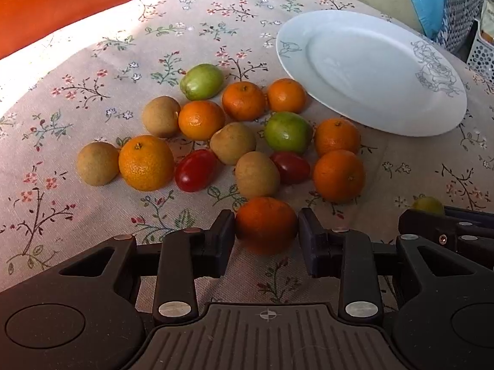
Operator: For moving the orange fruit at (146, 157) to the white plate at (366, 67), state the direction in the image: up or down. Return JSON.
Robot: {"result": "up"}
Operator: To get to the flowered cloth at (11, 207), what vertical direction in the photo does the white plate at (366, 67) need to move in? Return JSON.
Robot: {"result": "down"}
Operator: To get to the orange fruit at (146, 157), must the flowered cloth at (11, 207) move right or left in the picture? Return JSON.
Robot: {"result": "right"}
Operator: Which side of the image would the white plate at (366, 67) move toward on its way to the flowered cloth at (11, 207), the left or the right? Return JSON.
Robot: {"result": "left"}
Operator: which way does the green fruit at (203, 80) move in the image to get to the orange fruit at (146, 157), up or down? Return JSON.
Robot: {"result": "down"}
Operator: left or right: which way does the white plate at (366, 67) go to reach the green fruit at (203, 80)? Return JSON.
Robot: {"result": "left"}
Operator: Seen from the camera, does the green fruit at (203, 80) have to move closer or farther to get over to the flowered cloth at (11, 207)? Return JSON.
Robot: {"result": "closer"}
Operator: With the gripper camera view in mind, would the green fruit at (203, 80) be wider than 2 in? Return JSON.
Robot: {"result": false}
